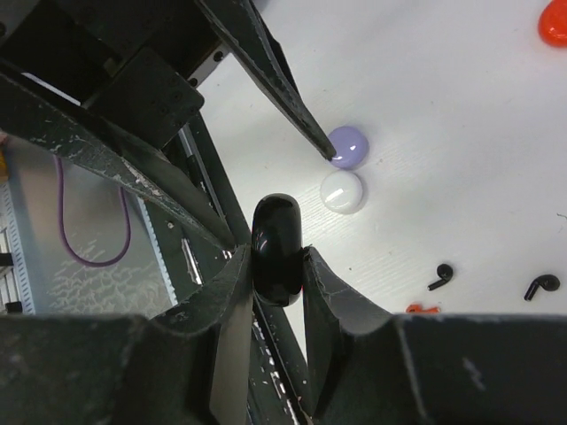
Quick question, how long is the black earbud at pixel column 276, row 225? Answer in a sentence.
Based on the photo, the length of the black earbud at pixel column 276, row 225 is estimated at 2 inches.

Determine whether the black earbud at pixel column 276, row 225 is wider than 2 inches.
no

